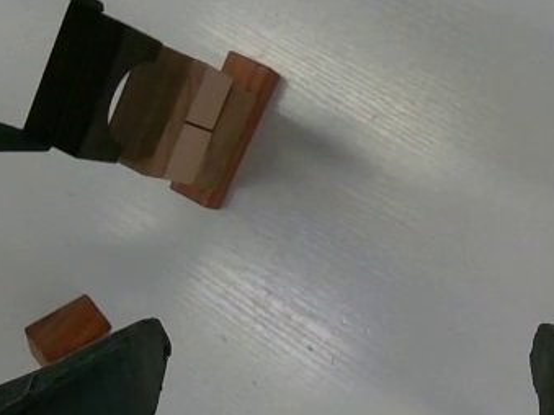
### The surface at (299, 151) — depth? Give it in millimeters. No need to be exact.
Its depth is about 383 millimeters.

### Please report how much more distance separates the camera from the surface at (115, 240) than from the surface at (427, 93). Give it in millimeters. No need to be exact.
Around 71 millimeters deeper.

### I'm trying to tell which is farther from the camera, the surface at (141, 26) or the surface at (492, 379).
The surface at (141, 26), I'd say.

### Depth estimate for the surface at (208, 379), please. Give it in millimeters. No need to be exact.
Its depth is about 396 millimeters.

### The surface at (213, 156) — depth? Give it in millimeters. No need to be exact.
Estimated at 366 millimeters.

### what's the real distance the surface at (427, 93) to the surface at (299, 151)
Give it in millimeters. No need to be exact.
~81 millimeters

